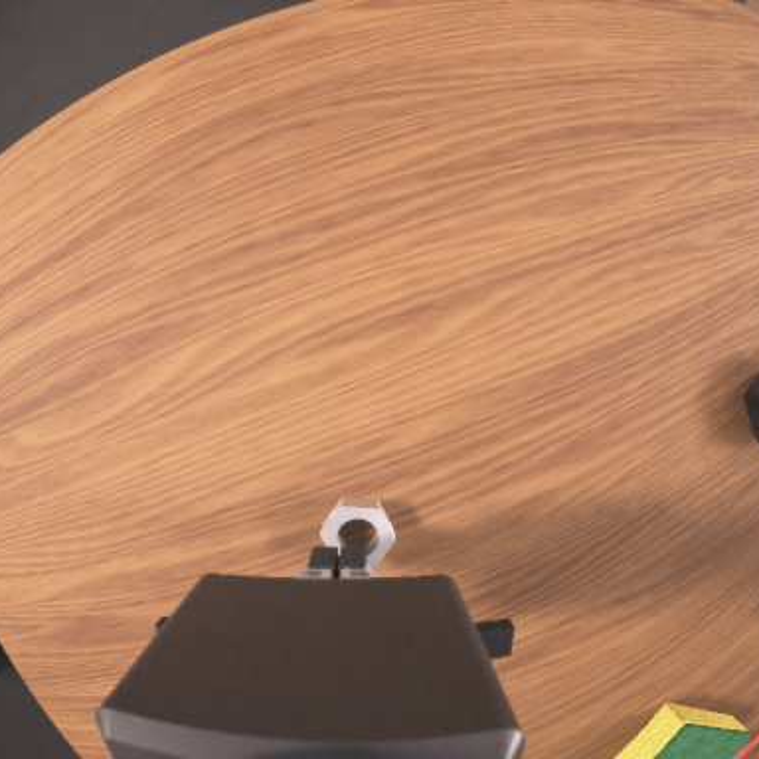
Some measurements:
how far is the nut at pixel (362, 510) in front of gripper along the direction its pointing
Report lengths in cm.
about 1.5 centimeters
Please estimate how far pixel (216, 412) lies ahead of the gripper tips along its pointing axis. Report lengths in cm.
about 2.8 centimeters
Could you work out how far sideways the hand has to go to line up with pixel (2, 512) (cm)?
left: 19.0 centimeters
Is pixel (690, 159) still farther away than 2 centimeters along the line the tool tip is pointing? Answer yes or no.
yes
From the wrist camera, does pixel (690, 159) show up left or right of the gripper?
right
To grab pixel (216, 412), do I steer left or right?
left
